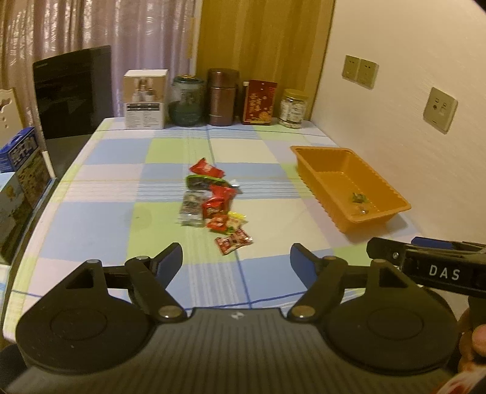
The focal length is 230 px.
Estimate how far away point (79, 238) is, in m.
0.322
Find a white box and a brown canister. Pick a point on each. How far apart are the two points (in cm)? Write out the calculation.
White box: at (146, 100), depth ≈ 62.6 cm
Brown canister: at (222, 97), depth ≈ 71.0 cm
Gap in the image plane ≈ 23.4 cm
Depth gap = 71.0 − 62.6 = 8.4 cm
Straight-line distance = √(gap in the image plane² + depth gap²) = √(23.4² + 8.4²) = 24.9 cm
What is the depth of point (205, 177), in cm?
46.6
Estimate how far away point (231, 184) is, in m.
0.470
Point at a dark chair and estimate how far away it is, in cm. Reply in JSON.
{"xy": [73, 91], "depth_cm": 67.7}
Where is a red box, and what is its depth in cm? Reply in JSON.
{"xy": [258, 103], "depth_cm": 75.3}
